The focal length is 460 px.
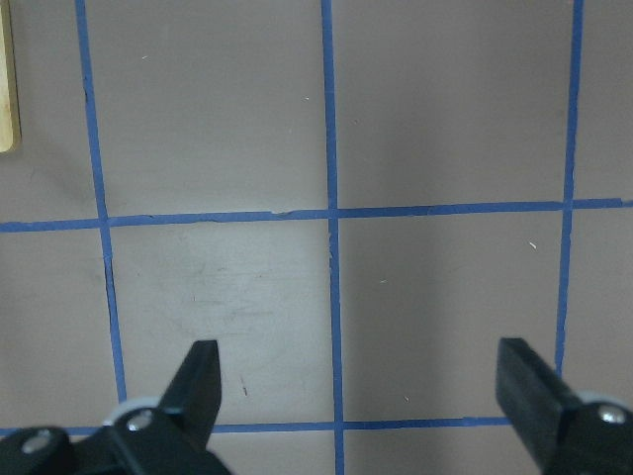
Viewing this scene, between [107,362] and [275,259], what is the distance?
220 millimetres

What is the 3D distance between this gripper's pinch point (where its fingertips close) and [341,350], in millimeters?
352

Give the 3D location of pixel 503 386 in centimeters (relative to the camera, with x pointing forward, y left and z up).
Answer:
(13.8, -5.4, -4.5)

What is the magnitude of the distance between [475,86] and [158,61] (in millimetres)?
312

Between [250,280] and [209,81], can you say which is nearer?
[209,81]

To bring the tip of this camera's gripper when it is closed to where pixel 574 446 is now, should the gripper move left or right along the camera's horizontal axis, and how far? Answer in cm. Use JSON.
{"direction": "right", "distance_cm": 3.5}

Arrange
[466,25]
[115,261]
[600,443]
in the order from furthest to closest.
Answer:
[115,261]
[466,25]
[600,443]

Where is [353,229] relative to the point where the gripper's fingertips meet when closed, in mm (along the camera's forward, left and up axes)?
(320, -19, 46)

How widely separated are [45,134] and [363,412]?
444 millimetres

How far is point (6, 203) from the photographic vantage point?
48.0cm

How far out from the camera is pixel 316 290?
1.607 ft

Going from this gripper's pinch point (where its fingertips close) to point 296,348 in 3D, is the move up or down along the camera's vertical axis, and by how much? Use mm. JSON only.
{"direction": "down", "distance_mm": 84}

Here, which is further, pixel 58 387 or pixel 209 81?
pixel 58 387

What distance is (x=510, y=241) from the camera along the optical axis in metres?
0.477

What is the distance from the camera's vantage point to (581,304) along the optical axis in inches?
19.14

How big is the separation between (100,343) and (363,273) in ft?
0.972

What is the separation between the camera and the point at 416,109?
1.505 ft

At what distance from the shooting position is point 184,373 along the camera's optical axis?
0.395 feet

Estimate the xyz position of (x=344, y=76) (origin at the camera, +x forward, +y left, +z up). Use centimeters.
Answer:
(45.5, -2.0, 15.7)

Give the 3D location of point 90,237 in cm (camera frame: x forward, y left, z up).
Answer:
(48.5, 24.5, -0.2)

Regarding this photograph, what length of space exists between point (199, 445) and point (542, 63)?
47.0 centimetres

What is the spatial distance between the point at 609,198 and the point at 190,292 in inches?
17.47

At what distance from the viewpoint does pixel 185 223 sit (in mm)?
481

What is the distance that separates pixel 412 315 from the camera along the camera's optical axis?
1.615 feet

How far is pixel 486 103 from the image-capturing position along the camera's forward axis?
45.6cm

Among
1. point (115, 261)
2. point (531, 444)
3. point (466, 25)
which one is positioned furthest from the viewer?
point (115, 261)

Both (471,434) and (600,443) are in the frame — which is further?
(471,434)
